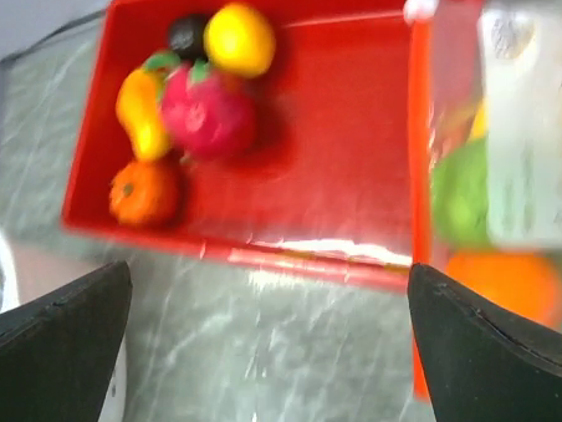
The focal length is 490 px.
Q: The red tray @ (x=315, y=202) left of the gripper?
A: No.
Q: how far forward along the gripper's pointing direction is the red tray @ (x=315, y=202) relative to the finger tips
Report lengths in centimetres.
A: 24.5 centimetres from the fingertips.
